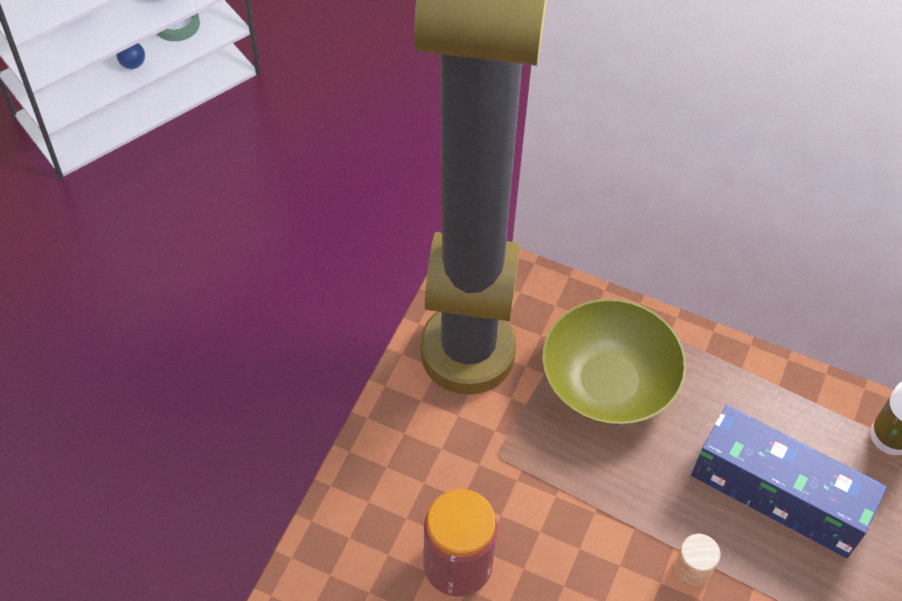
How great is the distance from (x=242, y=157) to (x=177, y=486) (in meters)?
0.783

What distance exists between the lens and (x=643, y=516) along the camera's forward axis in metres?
1.566

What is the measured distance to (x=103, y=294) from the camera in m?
2.703

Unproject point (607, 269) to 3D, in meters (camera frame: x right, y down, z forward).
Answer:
(0.264, -0.052, 2.249)

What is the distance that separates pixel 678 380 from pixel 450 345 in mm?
280

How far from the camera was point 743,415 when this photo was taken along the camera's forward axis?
1554mm

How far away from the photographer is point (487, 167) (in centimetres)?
123.6

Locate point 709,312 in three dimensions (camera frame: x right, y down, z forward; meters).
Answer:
(0.431, 0.020, 2.221)

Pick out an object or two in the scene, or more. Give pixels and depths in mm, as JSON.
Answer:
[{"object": "jar", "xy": [459, 542], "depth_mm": 1405}, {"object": "cylinder", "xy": [697, 560], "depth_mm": 1487}]

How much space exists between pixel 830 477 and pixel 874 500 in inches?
2.10

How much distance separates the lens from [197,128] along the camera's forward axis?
9.645 feet

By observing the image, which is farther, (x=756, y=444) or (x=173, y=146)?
(x=173, y=146)

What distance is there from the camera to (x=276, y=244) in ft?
9.114

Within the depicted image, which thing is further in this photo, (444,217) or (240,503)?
(240,503)

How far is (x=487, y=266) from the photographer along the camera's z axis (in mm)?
1432

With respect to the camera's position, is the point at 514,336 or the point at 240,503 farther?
the point at 240,503

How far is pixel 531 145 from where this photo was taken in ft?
6.790

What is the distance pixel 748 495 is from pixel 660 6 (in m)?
0.639
